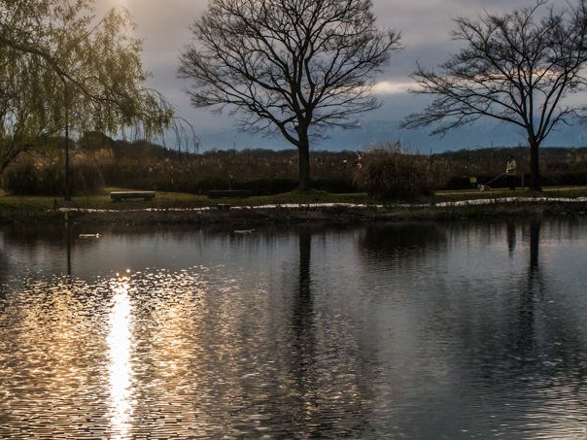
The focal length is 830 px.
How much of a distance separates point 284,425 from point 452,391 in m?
2.21

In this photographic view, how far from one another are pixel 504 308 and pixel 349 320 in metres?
2.96

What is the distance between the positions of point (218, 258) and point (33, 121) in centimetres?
1031

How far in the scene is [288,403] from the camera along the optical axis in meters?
9.03

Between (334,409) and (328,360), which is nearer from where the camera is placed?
(334,409)

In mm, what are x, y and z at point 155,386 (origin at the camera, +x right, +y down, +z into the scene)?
(-1647, 1978, 9714)

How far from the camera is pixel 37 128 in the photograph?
13.4m

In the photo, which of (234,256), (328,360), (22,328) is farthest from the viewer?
(234,256)

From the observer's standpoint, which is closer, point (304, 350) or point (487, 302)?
point (304, 350)

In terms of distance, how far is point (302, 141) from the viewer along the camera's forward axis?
44809mm

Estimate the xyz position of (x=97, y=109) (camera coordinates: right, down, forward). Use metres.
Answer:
(-3.20, -1.81, 13.34)

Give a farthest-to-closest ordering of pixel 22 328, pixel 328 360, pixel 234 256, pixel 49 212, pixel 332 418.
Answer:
pixel 49 212
pixel 234 256
pixel 22 328
pixel 328 360
pixel 332 418

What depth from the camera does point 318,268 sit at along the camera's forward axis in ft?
67.5

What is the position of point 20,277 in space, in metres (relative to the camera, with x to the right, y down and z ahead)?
(-6.41, 1.35, 19.05)

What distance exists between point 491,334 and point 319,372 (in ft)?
11.3

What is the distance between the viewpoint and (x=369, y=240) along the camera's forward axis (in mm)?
27893

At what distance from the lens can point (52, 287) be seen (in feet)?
57.3

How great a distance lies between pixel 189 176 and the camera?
50.8m

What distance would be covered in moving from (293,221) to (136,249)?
11.8 meters

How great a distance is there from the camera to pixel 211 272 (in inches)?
780

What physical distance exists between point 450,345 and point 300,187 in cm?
3268

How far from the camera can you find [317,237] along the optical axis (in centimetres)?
2947

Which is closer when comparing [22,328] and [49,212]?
[22,328]
